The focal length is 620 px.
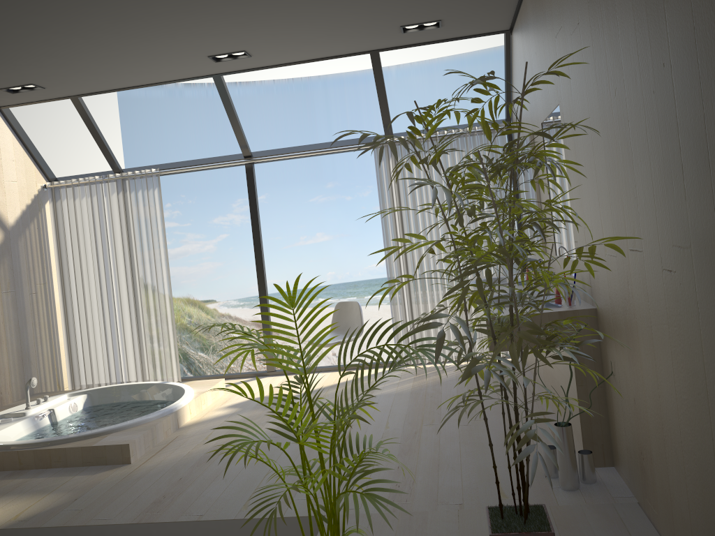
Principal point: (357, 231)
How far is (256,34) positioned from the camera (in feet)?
14.5

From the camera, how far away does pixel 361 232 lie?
53.0 ft

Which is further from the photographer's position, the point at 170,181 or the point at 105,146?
the point at 170,181

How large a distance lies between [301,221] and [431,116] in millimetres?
14242

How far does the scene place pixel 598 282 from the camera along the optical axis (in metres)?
2.91

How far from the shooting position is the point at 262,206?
1602cm

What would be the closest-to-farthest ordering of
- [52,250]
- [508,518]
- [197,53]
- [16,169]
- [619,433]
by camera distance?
[508,518]
[619,433]
[197,53]
[16,169]
[52,250]

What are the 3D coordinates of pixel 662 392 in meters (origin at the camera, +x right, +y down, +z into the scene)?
(1.05, 0.56, 2.14)

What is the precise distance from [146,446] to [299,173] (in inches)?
493

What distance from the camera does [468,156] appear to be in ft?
7.12

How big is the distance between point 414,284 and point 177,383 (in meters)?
2.24

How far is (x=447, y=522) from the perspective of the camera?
262cm

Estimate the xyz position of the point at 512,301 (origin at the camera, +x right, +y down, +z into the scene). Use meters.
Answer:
(0.48, 0.22, 1.91)

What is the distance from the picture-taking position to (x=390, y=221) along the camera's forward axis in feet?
18.6

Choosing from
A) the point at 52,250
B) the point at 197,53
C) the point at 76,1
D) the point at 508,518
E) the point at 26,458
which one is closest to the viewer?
the point at 508,518

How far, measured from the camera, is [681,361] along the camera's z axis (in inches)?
75.3

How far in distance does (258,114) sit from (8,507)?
1354 centimetres

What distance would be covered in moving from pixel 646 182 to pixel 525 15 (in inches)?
97.6

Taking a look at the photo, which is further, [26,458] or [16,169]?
[16,169]

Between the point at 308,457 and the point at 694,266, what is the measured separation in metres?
2.53

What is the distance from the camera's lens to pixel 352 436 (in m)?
3.87

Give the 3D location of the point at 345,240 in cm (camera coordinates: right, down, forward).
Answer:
(-30, 25, 1617)

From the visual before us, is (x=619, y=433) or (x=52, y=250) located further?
(x=52, y=250)
